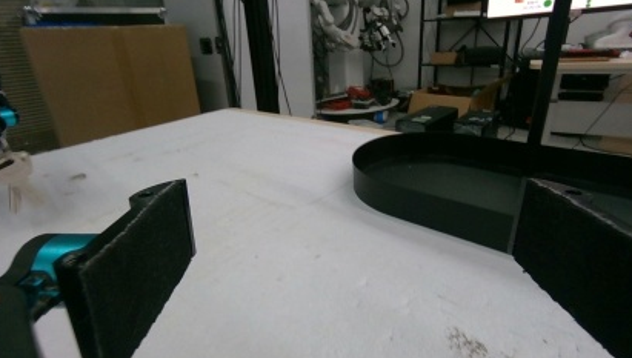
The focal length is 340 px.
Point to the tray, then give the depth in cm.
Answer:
(437, 185), 32.8 cm

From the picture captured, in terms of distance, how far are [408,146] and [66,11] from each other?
2053 millimetres

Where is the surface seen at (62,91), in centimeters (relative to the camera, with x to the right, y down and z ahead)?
(-126.6, -43.8, 164.9)

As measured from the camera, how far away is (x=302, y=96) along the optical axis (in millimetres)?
2786

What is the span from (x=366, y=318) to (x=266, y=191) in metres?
0.188

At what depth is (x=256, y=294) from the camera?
0.209m

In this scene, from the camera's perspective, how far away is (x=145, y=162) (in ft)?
1.492

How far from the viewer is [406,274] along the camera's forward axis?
216mm

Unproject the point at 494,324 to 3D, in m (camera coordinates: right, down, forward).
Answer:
(0.094, 0.077, 0.175)

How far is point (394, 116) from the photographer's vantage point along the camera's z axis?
11.086 feet

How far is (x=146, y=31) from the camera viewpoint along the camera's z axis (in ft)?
5.814

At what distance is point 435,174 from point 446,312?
191mm

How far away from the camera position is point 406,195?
0.262m

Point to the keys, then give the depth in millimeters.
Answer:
(11, 174), 274 millimeters

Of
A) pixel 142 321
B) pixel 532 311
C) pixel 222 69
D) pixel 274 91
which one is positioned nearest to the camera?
pixel 142 321

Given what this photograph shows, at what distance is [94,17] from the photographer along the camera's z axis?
176.8 centimetres

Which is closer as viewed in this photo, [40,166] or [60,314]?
[60,314]

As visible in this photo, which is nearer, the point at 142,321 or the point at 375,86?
the point at 142,321

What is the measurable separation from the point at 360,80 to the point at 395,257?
3502mm

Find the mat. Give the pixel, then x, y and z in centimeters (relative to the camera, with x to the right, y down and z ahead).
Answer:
(283, 248), at (-2.4, 5.2, 25.0)
